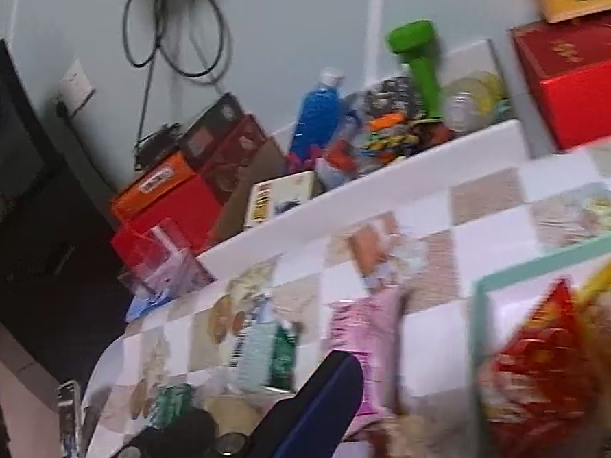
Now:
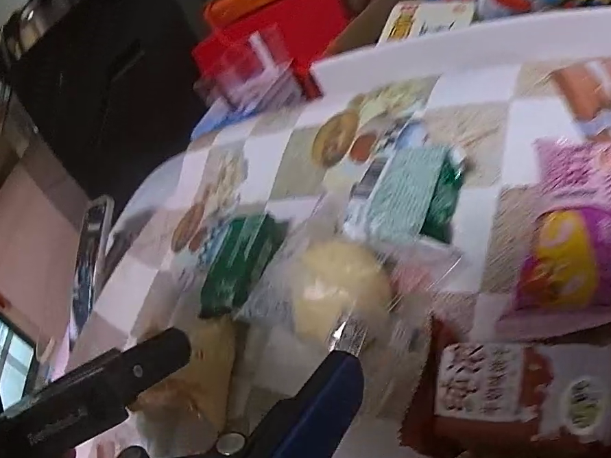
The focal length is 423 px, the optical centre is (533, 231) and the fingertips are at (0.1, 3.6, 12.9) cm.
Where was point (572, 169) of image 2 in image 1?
[338, 327]
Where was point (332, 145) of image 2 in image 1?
[219, 324]
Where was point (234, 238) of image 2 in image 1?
[168, 403]
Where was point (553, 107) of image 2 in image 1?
[347, 270]
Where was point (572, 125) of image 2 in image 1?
[360, 282]
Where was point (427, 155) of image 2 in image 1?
[267, 328]
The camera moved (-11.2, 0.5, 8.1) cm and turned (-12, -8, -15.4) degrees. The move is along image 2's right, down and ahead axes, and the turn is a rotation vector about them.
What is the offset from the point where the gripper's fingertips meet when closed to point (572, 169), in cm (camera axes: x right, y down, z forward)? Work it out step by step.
In image 1: (338, 327)
Lens distortion: too large to triangulate
Depth by eye ≈ 18.5 cm
Right of the camera = (x - centre x) × depth / focal length = (572 - 533) × 18.5 / 423 = 1.7 cm
Down from the camera = (y - centre y) × depth / focal length = (169 - 231) × 18.5 / 423 = -2.7 cm
Offset = (right, down, depth) - fingertips = (1.7, -2.7, 18.5) - (0.1, 3.6, 12.9) = (1.6, -6.3, 5.6) cm
Would closing now pinch that exact spot? no
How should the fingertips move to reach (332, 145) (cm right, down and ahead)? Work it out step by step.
In image 1: (219, 324)
Lens distortion: too large to triangulate
Depth by eye ≈ 27.7 cm
Right of the camera ≈ -14.5 cm
Down from the camera ≈ -6.3 cm
Offset = (right, down, depth) - fingertips = (-14.5, -6.3, 27.7) - (0.1, 3.6, 12.9) = (-14.6, -9.9, 14.8) cm
Would closing now pinch that exact spot? no
